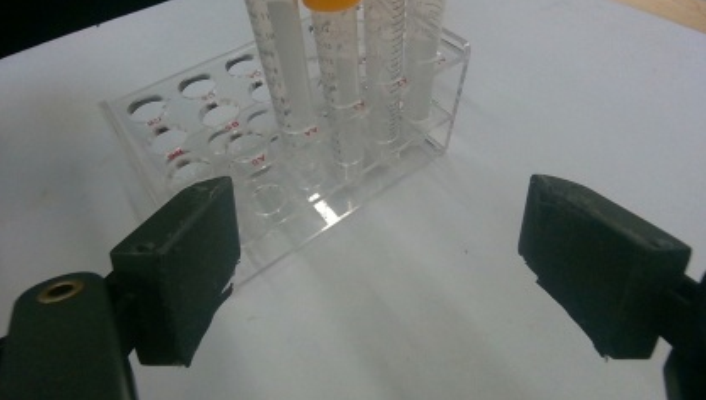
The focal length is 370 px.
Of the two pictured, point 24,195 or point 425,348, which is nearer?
point 425,348

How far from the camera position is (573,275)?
0.082m

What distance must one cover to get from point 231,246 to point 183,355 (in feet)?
0.092

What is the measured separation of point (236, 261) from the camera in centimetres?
9.6

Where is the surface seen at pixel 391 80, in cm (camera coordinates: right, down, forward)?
(1.7, -5.4, 16.6)

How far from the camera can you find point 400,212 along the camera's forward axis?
206mm

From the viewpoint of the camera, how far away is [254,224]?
17.3 cm

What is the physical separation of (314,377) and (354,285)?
0.045m

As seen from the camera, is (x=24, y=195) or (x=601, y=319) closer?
(x=601, y=319)

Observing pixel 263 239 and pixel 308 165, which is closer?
pixel 308 165

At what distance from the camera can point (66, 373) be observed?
0.160 feet

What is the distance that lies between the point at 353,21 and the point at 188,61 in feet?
0.717

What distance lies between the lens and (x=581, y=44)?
11.34 inches

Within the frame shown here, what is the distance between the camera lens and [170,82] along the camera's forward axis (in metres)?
0.171

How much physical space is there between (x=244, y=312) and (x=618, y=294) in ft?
0.501

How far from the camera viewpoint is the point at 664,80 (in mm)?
259

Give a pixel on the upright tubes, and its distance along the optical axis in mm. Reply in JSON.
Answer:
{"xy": [342, 90], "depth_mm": 154}

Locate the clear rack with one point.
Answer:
(198, 141)

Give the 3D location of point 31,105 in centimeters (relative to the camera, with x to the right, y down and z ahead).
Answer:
(-24.1, -7.0, 27.3)
